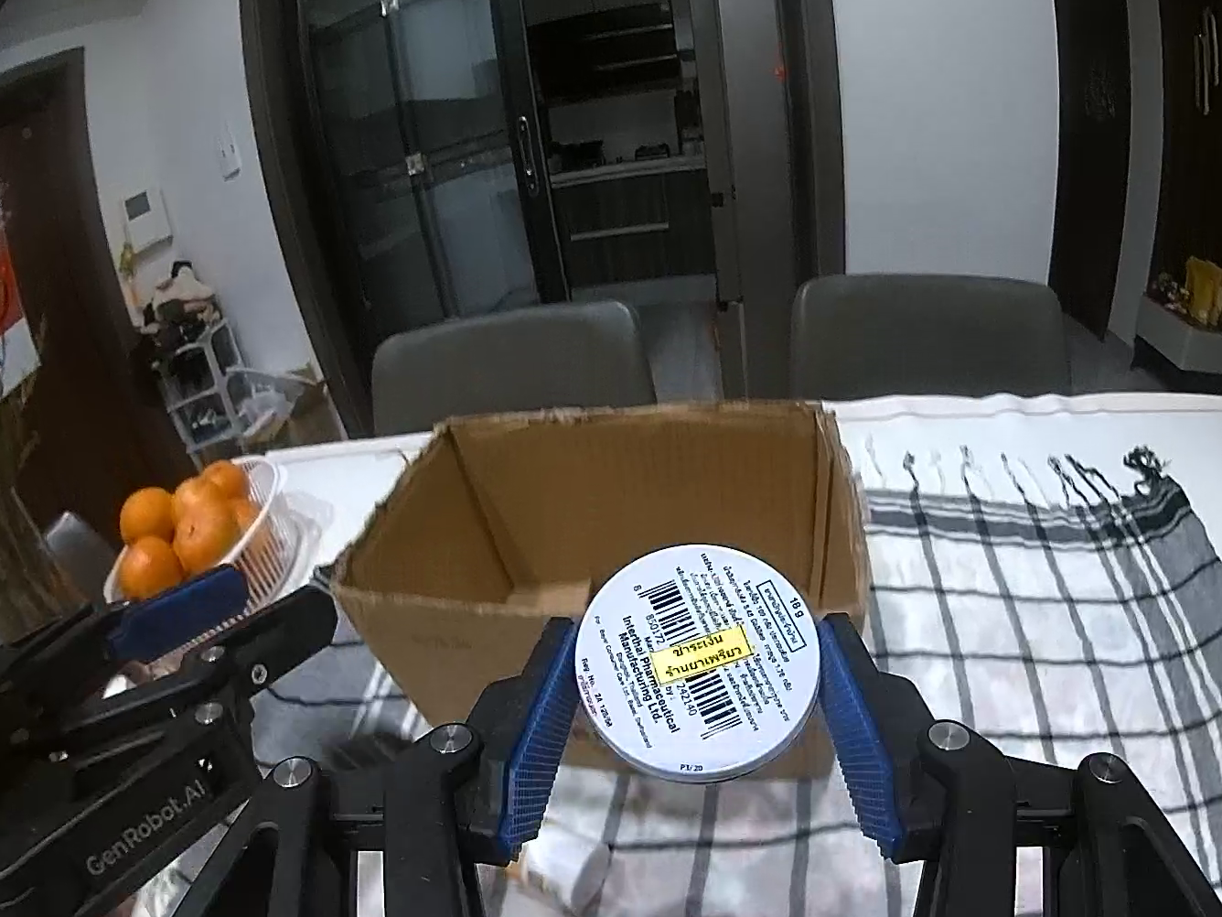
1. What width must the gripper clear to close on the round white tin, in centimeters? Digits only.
4.6
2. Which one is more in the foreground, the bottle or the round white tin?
round white tin
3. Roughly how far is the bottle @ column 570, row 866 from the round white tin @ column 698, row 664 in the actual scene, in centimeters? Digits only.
19.0
